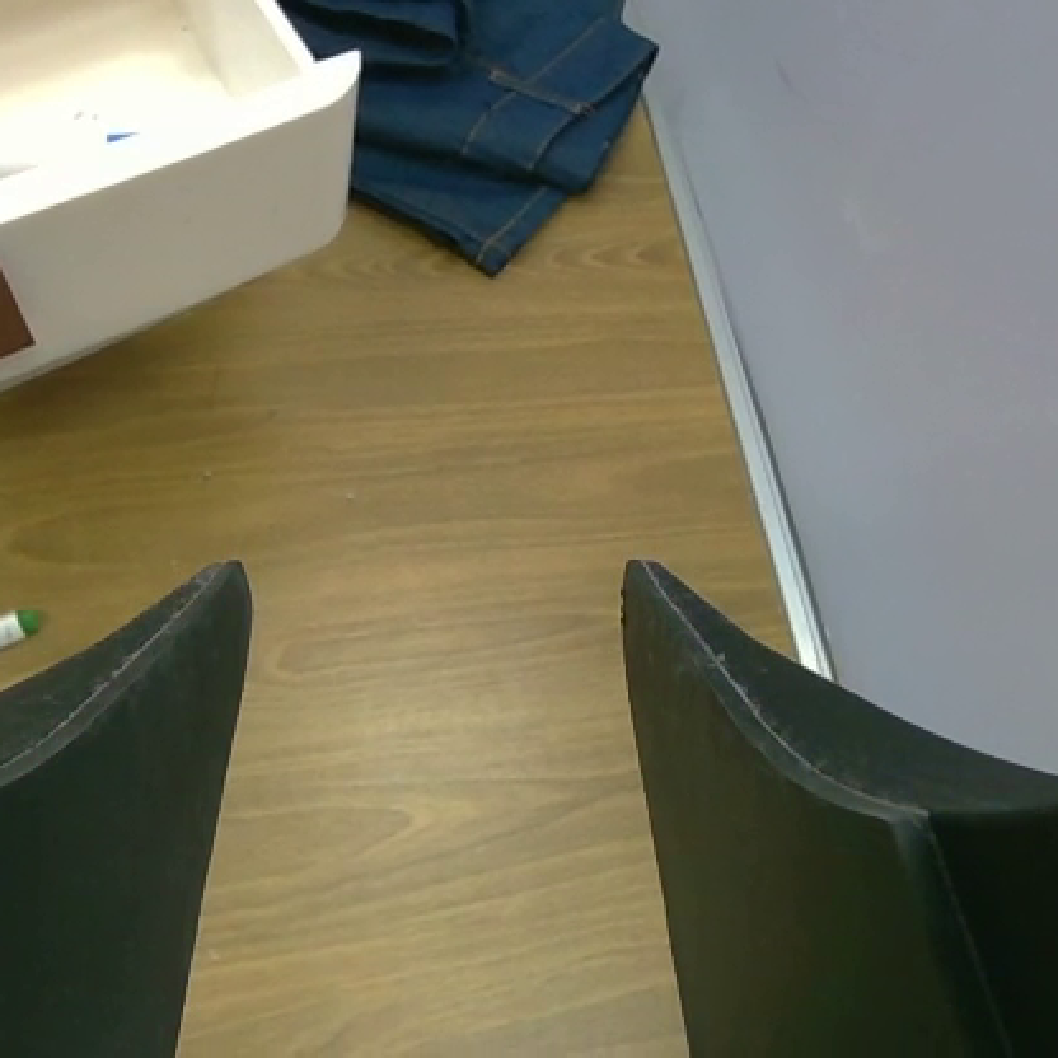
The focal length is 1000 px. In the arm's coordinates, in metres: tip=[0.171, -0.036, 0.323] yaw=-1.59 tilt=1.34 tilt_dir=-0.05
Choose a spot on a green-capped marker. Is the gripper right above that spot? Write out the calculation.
Green-capped marker: pixel (11, 626)
Spot straight below the gripper: (360, 827)
Error right in the picture ≈ -0.155 m
Error up in the picture ≈ 0.079 m
Picture right, in the arm's axes = (cos(yaw), sin(yaw)) = (cos(-1.59), sin(-1.59)) = (-0.019, -1.000)
Picture up, in the arm's axes = (-sin(yaw), cos(yaw)) = (1.000, -0.019)
Move = error right × picture right + error up × picture up = -0.155 × (-0.019, -1.000) + 0.079 × (1.000, -0.019) = (0.082, 0.153) m
New position = tip + move = (0.171, -0.036) + (0.082, 0.153) = (0.253, 0.117) m
Length of the move = √(0.082² + 0.153²) = 0.174 m
Lined up (within 0.02 m)? 0.174 ≥ 0.02, so no
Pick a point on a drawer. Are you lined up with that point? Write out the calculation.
Drawer: pixel (123, 16)
Spot straight below the gripper: (360, 827)
Error right in the picture ≈ -0.110 m
Error up in the picture ≈ 0.279 m
Picture right, in the arm's axes = (cos(yaw), sin(yaw)) = (cos(-1.59), sin(-1.59)) = (-0.019, -1.000)
Picture up, in the arm's axes = (-sin(yaw), cos(yaw)) = (1.000, -0.019)
Move = error right × picture right + error up × picture up = -0.110 × (-0.019, -1.000) + 0.279 × (1.000, -0.019) = (0.281, 0.105) m
New position = tip + move = (0.171, -0.036) + (0.281, 0.105) = (0.452, 0.069) m
Length of the move = √(0.281² + 0.105²) = 0.300 m
Lined up (within 0.02 m)? 0.300 ≥ 0.02, so no
